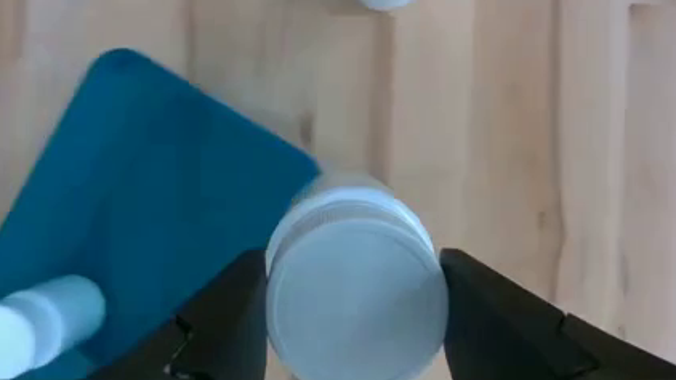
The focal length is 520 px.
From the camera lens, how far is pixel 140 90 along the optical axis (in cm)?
28.8

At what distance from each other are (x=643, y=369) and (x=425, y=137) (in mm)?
246

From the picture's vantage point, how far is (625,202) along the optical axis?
11.95 inches

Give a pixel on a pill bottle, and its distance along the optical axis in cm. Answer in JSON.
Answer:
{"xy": [354, 302], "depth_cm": 9.5}

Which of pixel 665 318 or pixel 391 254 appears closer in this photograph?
pixel 391 254

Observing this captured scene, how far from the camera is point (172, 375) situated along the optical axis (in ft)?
0.191

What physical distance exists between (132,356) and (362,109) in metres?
0.253

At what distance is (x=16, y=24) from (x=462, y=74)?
266 millimetres

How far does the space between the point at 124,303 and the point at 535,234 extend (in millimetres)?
245

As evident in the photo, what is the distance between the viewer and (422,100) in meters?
0.303

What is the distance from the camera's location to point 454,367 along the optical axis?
9.8 centimetres

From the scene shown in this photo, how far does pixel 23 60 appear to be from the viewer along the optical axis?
304mm

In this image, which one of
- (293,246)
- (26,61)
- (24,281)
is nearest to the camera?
(293,246)

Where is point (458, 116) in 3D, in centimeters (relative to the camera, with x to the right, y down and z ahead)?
(6.9, -4.2, 30.3)

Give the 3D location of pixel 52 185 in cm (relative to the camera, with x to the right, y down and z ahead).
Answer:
(-14.8, -0.3, 26.2)

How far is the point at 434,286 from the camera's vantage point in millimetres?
95

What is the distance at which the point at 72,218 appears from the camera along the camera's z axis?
299mm
